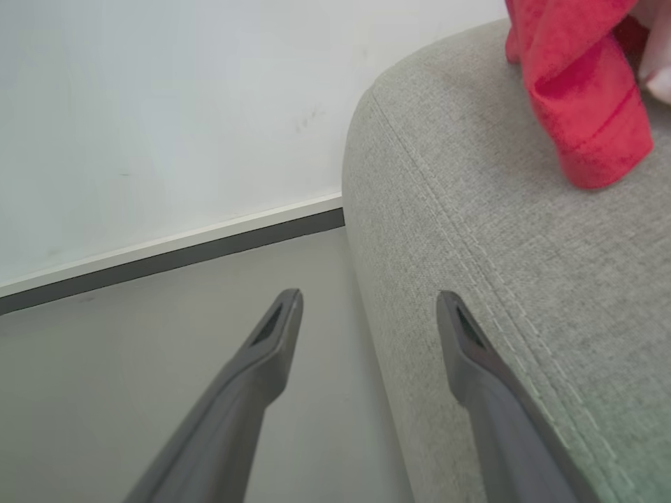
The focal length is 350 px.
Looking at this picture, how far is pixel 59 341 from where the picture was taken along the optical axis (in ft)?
1.967

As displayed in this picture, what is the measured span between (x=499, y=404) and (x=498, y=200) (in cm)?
8.2

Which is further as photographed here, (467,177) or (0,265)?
(0,265)

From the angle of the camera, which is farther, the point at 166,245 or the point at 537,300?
the point at 166,245

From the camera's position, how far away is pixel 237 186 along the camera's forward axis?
1.931ft

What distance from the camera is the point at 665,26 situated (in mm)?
99

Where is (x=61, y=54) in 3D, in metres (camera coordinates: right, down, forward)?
(-0.330, -0.237, 0.447)

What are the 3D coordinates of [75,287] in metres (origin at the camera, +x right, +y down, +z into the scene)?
(-0.483, 0.068, 0.673)

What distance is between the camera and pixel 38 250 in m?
0.618

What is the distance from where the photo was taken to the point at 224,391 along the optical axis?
0.238 feet

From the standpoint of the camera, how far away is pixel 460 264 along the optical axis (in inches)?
4.82

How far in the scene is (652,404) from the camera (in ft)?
0.213

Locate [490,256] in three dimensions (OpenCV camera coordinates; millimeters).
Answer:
(53, 1, 114)

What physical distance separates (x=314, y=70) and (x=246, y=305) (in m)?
0.364

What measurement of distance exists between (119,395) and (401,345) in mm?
508

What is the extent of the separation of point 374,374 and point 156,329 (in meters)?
0.370

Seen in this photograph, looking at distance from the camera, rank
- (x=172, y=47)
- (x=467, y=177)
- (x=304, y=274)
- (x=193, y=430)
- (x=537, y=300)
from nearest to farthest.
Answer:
(x=193, y=430)
(x=537, y=300)
(x=467, y=177)
(x=172, y=47)
(x=304, y=274)

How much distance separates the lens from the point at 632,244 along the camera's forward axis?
0.282ft

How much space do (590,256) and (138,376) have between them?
1.920 feet

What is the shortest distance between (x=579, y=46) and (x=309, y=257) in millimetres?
551

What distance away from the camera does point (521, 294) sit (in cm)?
9.9

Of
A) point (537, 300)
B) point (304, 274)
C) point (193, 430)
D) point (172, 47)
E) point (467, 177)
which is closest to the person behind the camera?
point (193, 430)

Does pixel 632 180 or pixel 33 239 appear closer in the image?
pixel 632 180
